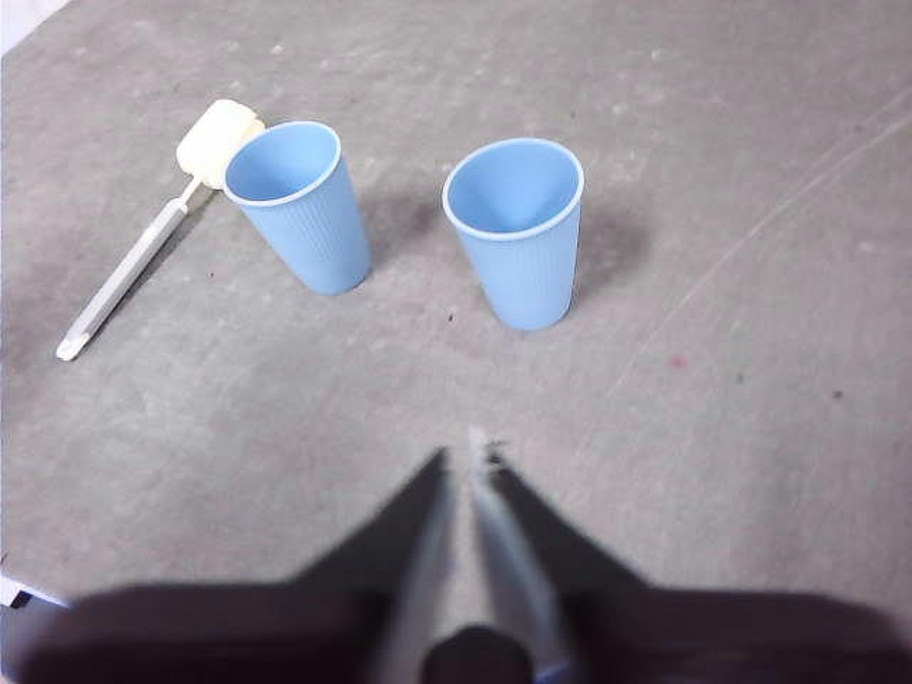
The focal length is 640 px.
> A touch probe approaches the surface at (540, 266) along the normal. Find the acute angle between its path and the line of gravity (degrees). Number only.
83
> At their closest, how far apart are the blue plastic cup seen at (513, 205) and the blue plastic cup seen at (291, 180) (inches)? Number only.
3.0
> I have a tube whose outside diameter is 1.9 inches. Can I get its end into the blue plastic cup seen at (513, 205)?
yes
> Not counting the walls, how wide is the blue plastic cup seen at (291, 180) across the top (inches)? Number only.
2.9
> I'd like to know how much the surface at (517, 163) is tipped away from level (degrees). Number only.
83
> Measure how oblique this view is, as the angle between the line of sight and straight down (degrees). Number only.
37
